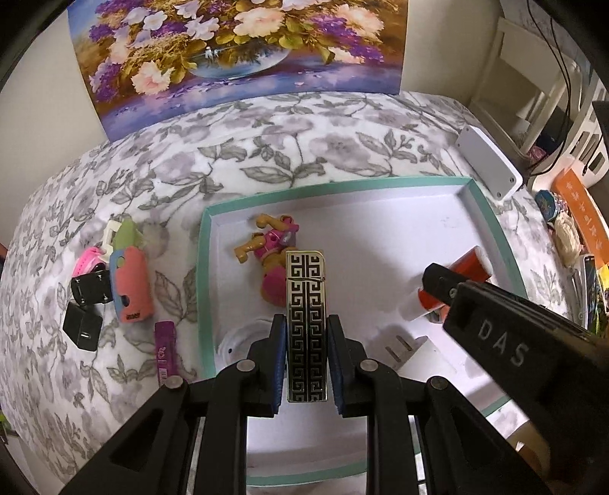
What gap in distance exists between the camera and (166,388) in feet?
0.205

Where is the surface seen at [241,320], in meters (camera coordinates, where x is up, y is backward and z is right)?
(-0.048, -0.183, -0.051)

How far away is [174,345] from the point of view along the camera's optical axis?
0.573 feet

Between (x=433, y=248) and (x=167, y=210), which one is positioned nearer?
(x=433, y=248)

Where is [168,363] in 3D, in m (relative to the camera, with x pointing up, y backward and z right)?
(-0.087, -0.161, -0.115)

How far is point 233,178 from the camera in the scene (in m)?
0.247

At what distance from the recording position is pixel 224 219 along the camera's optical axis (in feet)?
0.696

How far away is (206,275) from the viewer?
0.181 metres

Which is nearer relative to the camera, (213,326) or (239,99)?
(213,326)

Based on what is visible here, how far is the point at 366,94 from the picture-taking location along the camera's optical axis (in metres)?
0.330

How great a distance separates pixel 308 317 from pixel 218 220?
14.4 centimetres

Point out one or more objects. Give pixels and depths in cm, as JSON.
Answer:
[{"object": "floral bed", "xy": [266, 152], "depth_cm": 26.2}, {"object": "black-and-gold patterned lighter", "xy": [306, 327], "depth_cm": 11.4}, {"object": "teal-rimmed tray", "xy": [203, 266], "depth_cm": 17.9}]

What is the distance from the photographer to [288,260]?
0.410 ft

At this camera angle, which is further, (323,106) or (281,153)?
(323,106)

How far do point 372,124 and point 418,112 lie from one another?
0.136 meters

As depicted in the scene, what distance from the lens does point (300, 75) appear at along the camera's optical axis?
11.86 inches

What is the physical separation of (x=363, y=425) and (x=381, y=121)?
37.7 cm

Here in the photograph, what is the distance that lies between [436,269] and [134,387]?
27.2 cm
